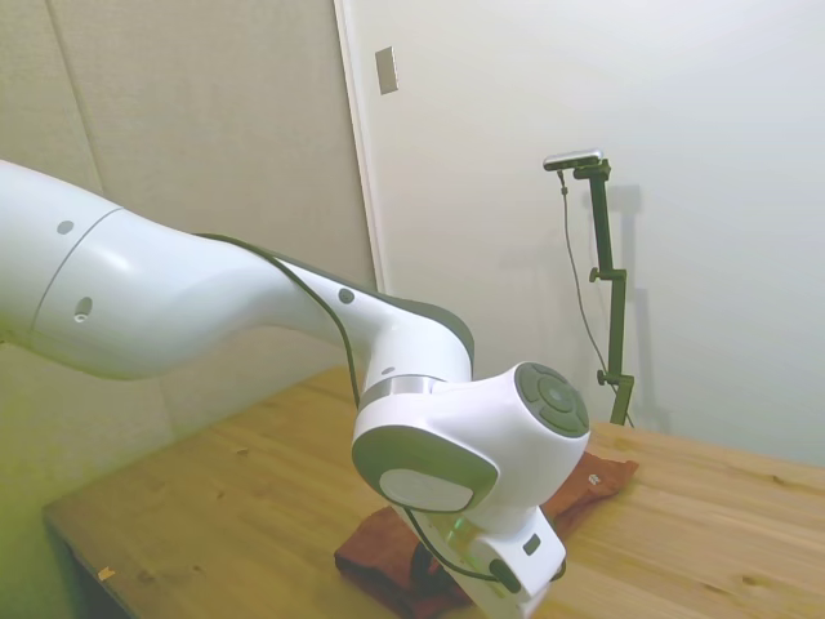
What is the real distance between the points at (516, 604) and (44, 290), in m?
0.43
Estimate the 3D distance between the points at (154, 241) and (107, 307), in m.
0.05
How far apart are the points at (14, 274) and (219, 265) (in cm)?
11.3
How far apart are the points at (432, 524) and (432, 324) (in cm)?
20.9
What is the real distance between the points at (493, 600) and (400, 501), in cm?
17.6
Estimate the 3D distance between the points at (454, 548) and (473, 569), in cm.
2.5
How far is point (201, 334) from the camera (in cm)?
34.0
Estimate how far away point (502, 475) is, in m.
0.38
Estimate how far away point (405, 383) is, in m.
0.39
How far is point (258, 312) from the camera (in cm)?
40.4
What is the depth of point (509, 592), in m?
0.44
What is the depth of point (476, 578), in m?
0.48
